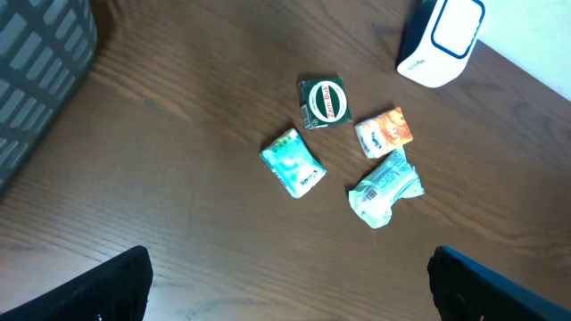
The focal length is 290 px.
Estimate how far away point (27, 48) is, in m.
0.20
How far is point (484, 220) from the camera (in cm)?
51.0
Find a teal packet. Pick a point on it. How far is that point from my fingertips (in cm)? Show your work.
Where the fingertips would meet: at (284, 263), depth ≈ 9.5 cm
Teal packet: at (288, 159), depth ≈ 35.5 cm
Ahead = object depth - fingertip depth = 35.5 - 9.5 = 26.0 cm
Right of the fingertips ≈ 0.2 cm
Down from the fingertips ≈ -3.6 cm
Distance = √(ahead² + right² + down²) = √(26.0² + 0.2² + (-3.6)²) = 26.2 cm
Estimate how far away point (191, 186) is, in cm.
34.5
